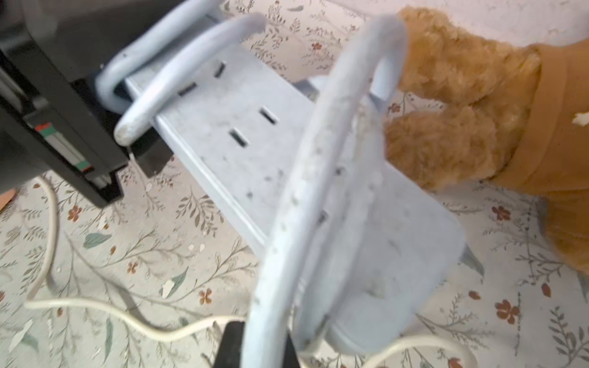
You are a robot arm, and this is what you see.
Please report the distance between the lens and point (28, 286).
0.317 metres.
Could you figure out which of point (78, 66) and point (519, 108) is farther away?
Point (519, 108).
Guess how far the pale blue power strip at (238, 140) is from the lens.
0.100 metres.
am i right that point (555, 218) is further from camera than point (196, 93)
Yep.
